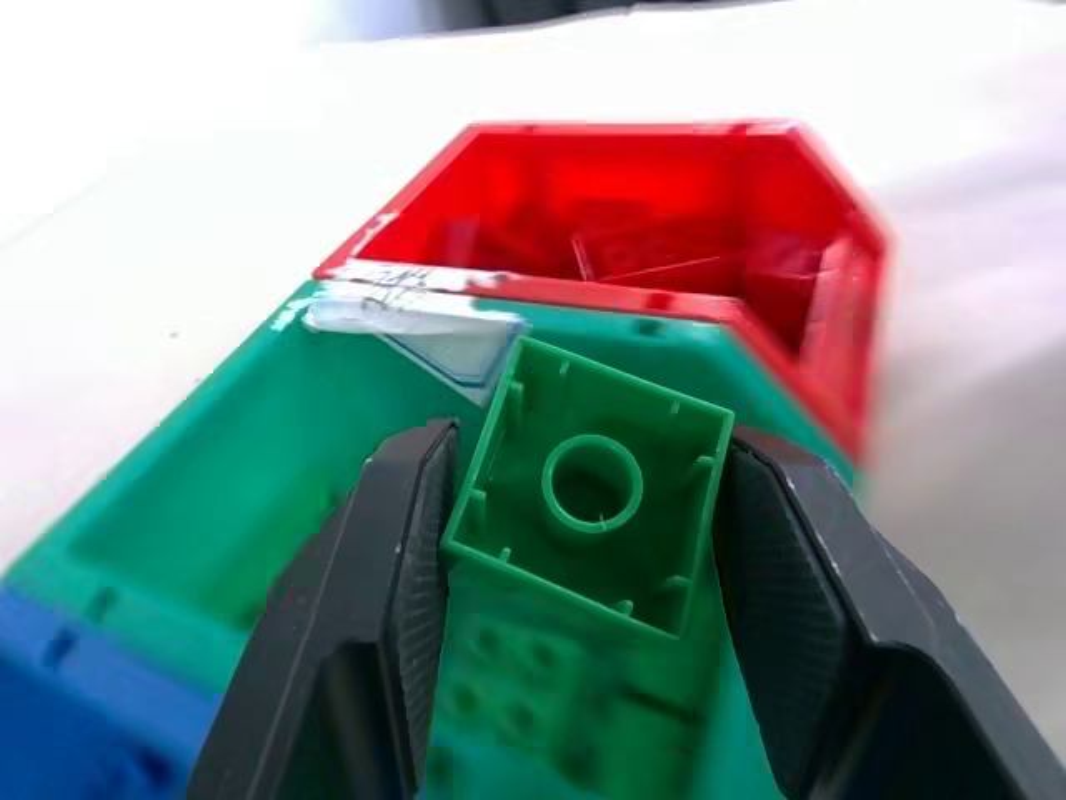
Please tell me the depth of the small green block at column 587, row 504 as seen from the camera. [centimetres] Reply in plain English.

Close to 9.6 centimeters.

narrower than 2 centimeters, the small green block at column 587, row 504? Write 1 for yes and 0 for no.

0

